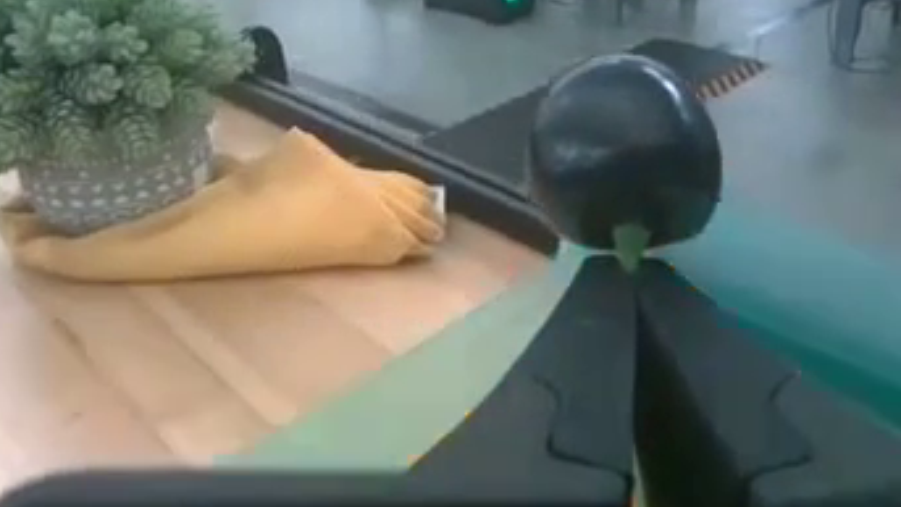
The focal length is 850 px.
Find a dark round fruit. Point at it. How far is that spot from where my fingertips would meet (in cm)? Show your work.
Where the fingertips would meet: at (627, 308), depth ≈ 10.9 cm
Dark round fruit: at (626, 153), depth ≈ 11.3 cm
Forward = object depth - fingertip depth = 11.3 - 10.9 = 0.4 cm
Right of the fingertips ≈ 0.0 cm
Down from the fingertips ≈ -2.0 cm
Total distance = sqrt(forward^2 + right^2 + down^2) = sqrt(0.4^2 + 0.0^2 + (-2.0)^2) = 2.0 cm
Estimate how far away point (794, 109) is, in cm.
278.4
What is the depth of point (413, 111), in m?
2.786
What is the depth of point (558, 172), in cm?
11.8
